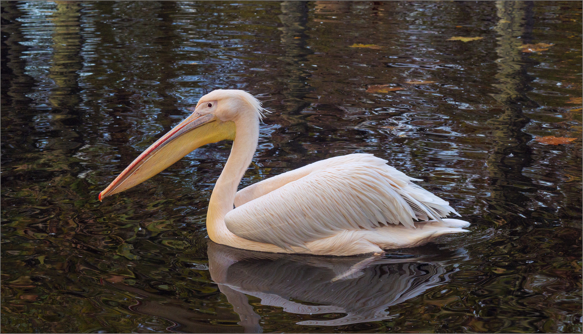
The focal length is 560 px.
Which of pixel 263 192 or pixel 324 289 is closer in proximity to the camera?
pixel 324 289

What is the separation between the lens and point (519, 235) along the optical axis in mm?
3311

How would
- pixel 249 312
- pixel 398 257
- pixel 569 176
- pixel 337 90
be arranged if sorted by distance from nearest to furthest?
pixel 249 312
pixel 398 257
pixel 569 176
pixel 337 90

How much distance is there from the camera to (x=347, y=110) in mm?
6070

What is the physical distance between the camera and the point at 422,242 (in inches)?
129

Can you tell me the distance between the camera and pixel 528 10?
10.8m

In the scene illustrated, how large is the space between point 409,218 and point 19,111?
4.54 m

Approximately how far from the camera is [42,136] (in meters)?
5.07

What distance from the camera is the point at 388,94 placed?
21.9 ft

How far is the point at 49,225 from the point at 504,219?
2.84 m

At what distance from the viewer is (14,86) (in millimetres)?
6863

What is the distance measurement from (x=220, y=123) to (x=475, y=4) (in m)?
12.3

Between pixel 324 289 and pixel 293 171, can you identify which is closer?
pixel 324 289

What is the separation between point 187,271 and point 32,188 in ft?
5.36

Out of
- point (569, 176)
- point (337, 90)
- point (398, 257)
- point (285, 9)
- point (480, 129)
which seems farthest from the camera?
point (285, 9)

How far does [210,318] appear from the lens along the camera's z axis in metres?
2.58

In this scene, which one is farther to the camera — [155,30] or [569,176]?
[155,30]

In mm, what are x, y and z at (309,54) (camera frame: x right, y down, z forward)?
(280, -1763, 8719)

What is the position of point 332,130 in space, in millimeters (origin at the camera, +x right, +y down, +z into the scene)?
(396, -352, 5402)

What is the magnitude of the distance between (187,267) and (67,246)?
0.75m

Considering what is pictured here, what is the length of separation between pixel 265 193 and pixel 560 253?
1.74 m

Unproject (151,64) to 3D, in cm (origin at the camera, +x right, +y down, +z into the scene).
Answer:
(-202, -148, 805)

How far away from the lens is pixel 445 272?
9.86 feet
